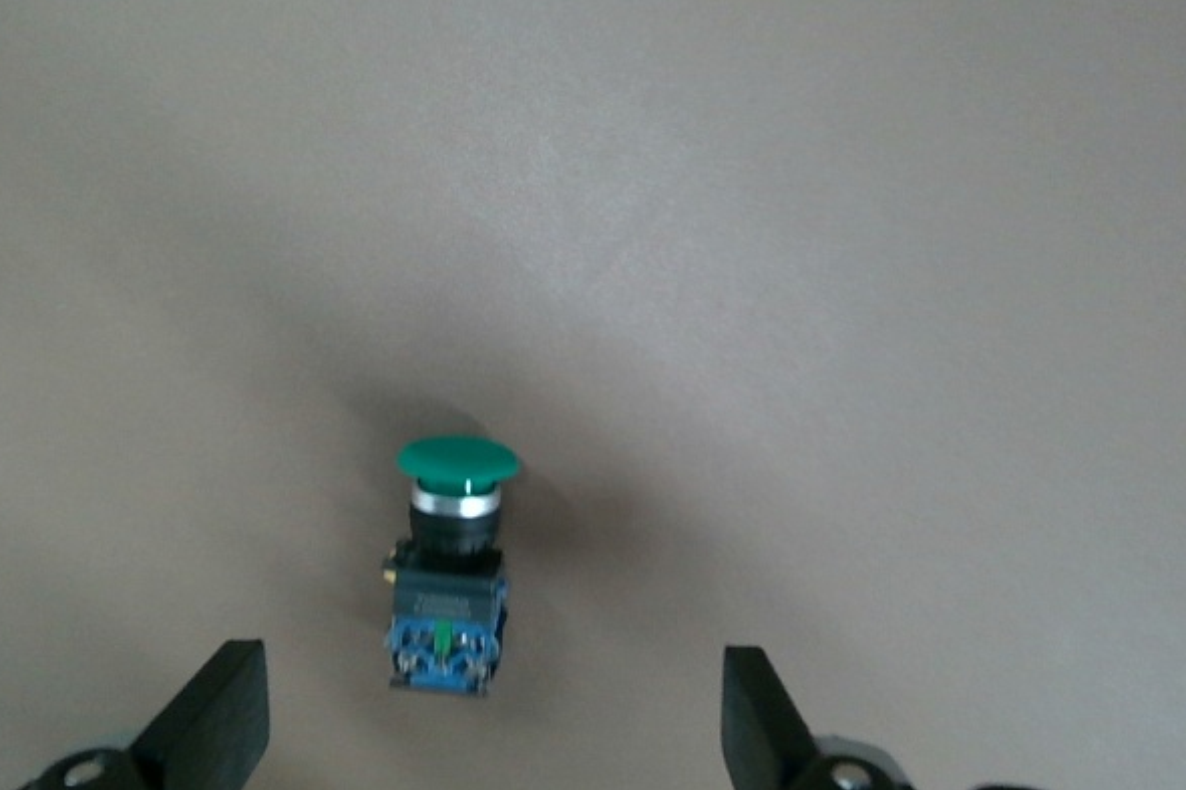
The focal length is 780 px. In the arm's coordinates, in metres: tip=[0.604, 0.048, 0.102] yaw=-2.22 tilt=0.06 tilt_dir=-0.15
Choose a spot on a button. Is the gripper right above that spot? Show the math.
Button: at (453, 561)
Going straight down, the gripper lands at: (528, 535)
Error right in the picture ≈ -0.023 m
Error up in the picture ≈ -0.001 m
Picture right, in the arm's axes = (cos(yaw), sin(yaw)) = (cos(-2.22), sin(-2.22)) = (-0.605, -0.797)
Picture up, in the arm's axes = (-sin(yaw), cos(yaw)) = (0.797, -0.605)
Move = error right · picture right + error up · picture up = -0.023 · (-0.605, -0.797) + (-0.001) · (0.797, -0.605) = (0.013, 0.019) m
Target = tip + move = (0.604, 0.048) + (0.013, 0.019) = (0.617, 0.067) m
Length of the move = √(0.013² + 0.019²) = 0.023 m
Lined up (within 0.02 m)? 0.023 ≥ 0.02, so no
